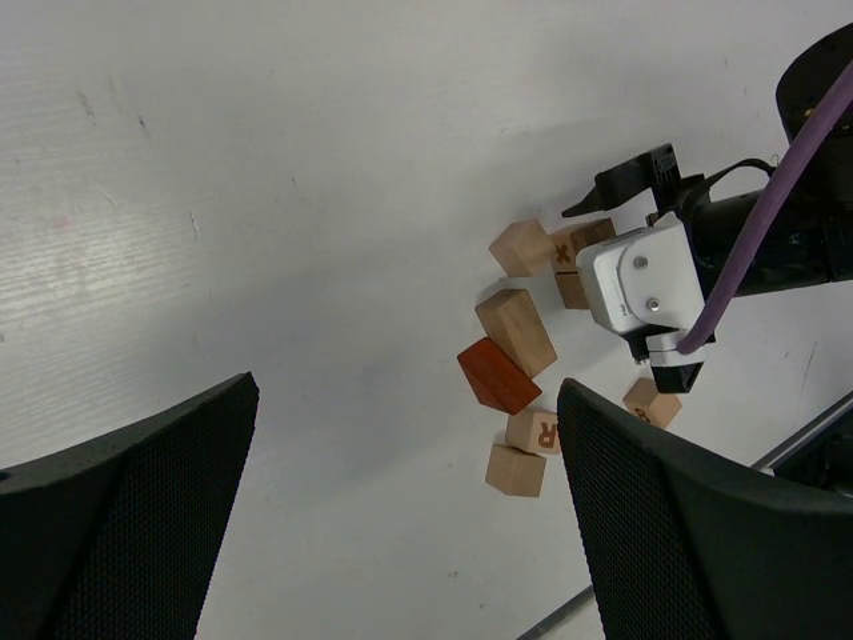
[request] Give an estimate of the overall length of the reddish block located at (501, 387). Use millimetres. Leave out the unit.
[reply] 56
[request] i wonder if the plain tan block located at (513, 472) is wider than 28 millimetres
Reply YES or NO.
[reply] YES.
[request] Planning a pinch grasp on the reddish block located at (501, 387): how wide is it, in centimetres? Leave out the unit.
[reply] 3.6
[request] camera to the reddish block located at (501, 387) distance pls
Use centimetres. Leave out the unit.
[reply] 36.4
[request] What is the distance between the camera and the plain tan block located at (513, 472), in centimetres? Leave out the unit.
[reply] 37.6
